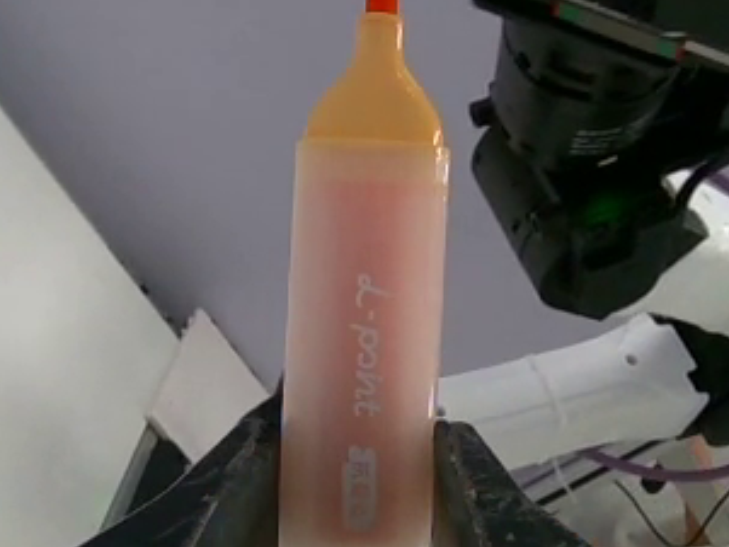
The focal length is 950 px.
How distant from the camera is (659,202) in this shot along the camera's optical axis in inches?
12.75

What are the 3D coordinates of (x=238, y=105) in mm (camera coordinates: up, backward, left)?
(127, -737, 96)

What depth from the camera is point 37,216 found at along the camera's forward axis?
0.640 m

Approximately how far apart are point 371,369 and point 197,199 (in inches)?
25.30

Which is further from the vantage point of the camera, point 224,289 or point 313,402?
point 224,289

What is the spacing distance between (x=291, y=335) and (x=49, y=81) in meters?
0.649

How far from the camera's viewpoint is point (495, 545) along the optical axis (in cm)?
9.0

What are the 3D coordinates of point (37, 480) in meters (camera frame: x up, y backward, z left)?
(-0.106, -0.480, 0.166)

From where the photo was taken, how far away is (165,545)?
91 mm

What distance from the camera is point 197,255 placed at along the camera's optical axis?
0.780m

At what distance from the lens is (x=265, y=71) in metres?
0.727

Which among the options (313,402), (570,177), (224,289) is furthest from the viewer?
(224,289)

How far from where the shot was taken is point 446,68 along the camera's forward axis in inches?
28.52

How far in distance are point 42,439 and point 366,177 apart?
415 mm

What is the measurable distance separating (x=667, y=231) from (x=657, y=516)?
67.2 centimetres

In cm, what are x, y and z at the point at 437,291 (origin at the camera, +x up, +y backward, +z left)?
(-0.3, -14.3, -1.1)

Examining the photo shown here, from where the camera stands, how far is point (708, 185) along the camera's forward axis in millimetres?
418

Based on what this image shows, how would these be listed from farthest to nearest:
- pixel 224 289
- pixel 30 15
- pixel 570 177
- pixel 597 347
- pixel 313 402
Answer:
pixel 224 289 > pixel 30 15 > pixel 597 347 > pixel 570 177 > pixel 313 402

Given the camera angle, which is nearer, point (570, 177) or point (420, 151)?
point (420, 151)

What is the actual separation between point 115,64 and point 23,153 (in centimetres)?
10.6

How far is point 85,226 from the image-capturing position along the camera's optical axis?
2.292ft

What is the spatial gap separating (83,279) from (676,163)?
44.2cm
